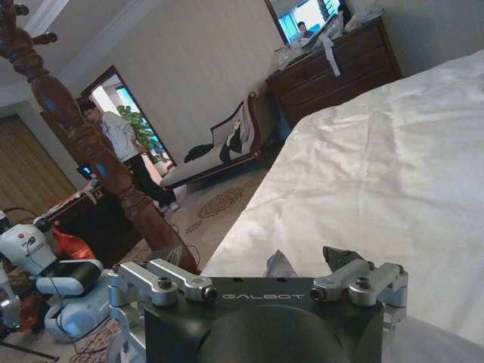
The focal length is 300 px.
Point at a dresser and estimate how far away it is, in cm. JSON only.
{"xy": [305, 88], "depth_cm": 302.1}
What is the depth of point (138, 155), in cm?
388.7
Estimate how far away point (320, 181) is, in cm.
87.2
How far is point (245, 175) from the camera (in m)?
3.63
